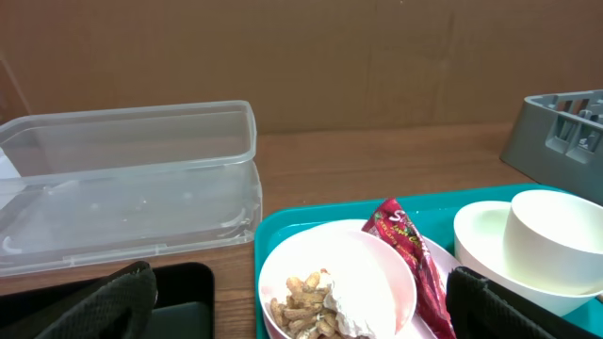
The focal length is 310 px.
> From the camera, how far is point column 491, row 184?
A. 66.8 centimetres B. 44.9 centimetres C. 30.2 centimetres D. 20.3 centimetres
B
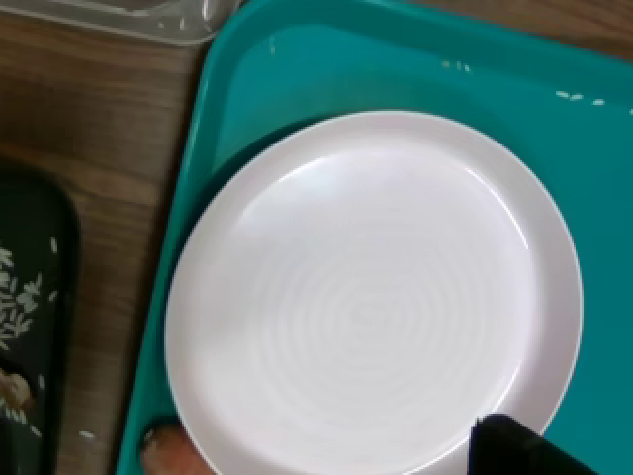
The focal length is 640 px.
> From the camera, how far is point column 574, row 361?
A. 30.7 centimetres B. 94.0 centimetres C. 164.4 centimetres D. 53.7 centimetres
A
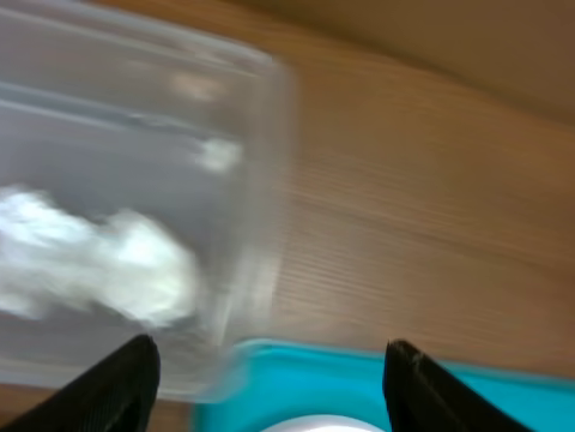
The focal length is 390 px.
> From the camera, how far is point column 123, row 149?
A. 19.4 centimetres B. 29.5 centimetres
B
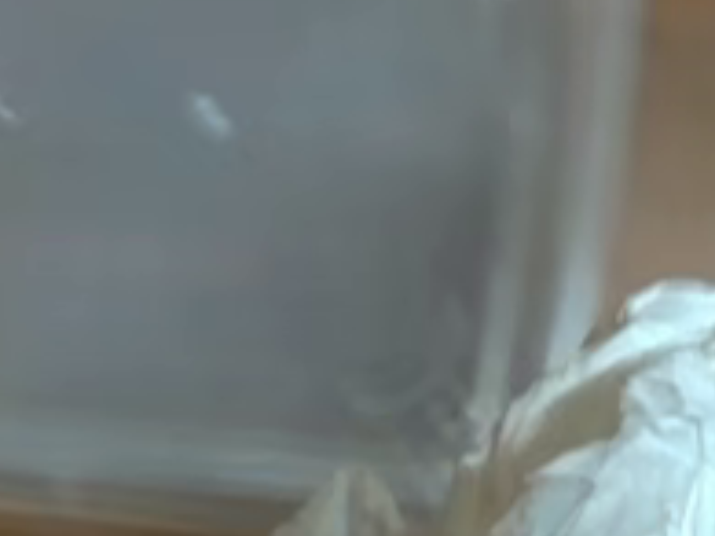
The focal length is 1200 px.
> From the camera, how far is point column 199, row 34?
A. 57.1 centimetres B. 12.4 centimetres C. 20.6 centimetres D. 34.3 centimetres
D
